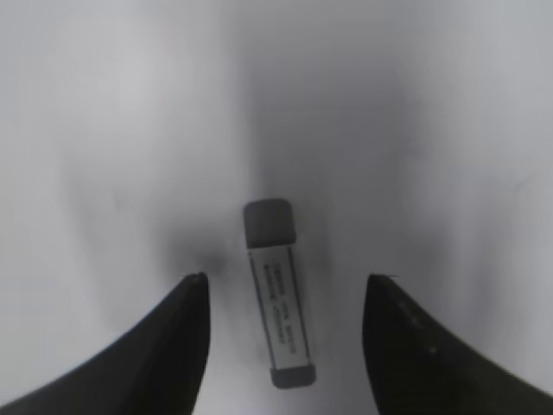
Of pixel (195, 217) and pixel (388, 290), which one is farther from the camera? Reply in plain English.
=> Checking pixel (388, 290) against pixel (195, 217), the farther from the camera turns out to be pixel (195, 217).
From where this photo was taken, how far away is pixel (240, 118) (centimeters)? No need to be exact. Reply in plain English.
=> Pixel (240, 118) has a depth from the camera of 13cm.
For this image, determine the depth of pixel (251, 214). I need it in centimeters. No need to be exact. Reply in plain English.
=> From the lens, pixel (251, 214) is about 13cm away.
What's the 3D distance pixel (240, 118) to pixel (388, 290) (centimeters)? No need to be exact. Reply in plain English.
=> From pixel (240, 118) to pixel (388, 290) it is 6cm.
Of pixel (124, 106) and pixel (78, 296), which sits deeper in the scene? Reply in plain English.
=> Ranking pixel (124, 106) and pixel (78, 296) by depth, the farther comes out as pixel (78, 296).
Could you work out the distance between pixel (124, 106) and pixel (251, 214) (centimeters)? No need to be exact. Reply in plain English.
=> From pixel (124, 106) to pixel (251, 214) it is 5cm.
